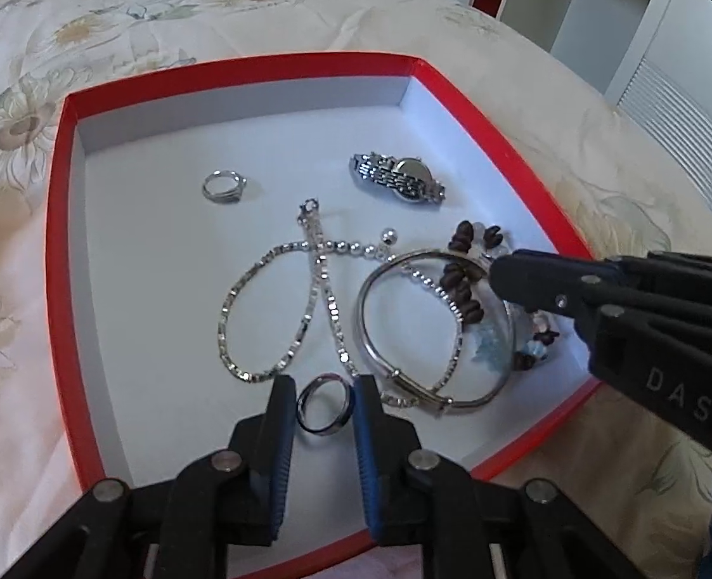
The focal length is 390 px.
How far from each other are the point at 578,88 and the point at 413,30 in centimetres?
18.0

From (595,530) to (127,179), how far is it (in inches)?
8.28

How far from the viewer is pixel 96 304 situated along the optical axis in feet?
0.41

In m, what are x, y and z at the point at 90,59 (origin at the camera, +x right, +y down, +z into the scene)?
(-0.210, -0.187, 0.220)

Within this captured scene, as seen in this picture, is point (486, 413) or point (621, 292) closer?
point (621, 292)

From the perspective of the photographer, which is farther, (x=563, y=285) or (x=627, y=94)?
(x=627, y=94)

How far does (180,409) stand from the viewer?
4.61 inches

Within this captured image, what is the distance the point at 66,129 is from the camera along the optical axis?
0.12 metres

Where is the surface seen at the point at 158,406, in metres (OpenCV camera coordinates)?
(-0.066, 0.040, 0.115)

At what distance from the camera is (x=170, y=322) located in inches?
5.17

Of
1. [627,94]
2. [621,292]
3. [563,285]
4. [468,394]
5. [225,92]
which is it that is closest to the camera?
[621,292]

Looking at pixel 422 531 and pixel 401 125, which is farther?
pixel 401 125

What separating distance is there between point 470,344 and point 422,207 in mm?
74

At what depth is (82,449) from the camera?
75 millimetres

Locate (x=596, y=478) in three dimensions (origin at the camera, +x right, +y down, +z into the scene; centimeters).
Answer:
(10.5, 8.1, 13.0)

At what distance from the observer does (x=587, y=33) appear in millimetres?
1185

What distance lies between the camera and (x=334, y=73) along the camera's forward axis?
0.645 ft

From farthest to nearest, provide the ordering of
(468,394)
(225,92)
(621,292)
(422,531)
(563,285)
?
(225,92)
(468,394)
(563,285)
(621,292)
(422,531)

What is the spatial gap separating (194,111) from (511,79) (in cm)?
26.3

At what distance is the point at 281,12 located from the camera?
299 mm

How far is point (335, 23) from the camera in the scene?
29.0 cm

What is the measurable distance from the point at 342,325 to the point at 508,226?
10.7 centimetres

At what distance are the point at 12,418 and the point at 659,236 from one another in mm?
377
